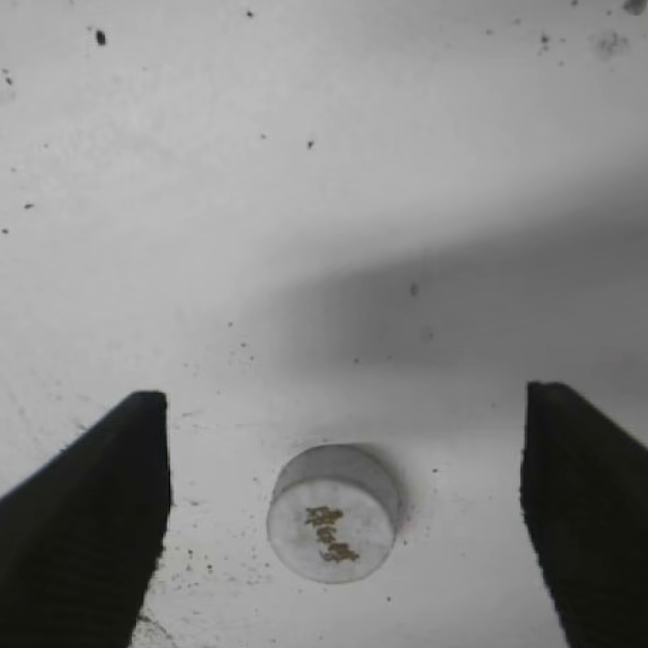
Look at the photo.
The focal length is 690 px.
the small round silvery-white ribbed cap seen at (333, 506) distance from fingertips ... 0.037 m
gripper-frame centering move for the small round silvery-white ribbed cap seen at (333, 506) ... left by 0.003 m, down by 0.032 m
